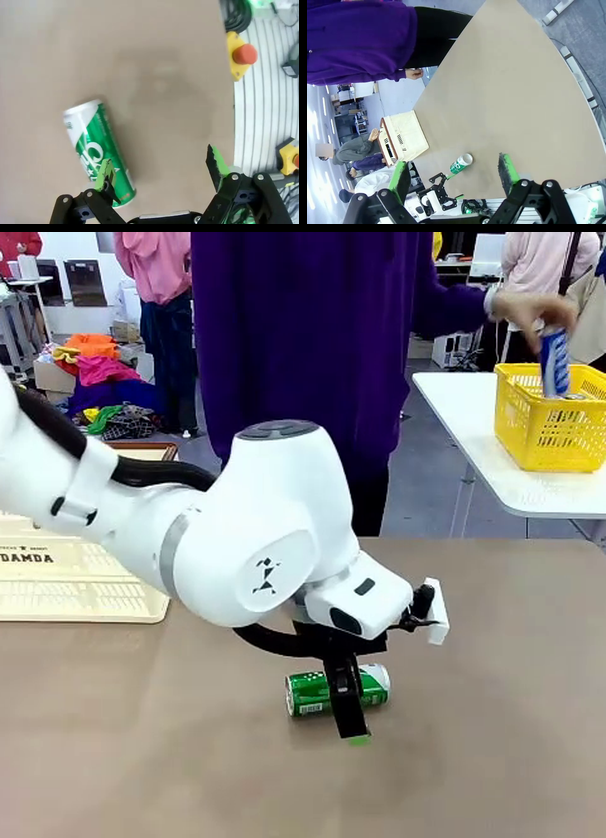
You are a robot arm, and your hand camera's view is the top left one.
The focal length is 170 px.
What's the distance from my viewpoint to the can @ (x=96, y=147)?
17.3 cm from the camera.

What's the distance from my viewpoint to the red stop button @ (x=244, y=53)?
24.3 cm from the camera.

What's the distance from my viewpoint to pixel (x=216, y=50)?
20.7 cm from the camera.

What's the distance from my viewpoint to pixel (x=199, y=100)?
21.8 cm from the camera.

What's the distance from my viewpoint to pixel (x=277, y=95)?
35.3 cm from the camera.

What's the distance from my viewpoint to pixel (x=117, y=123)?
22.2 cm from the camera.

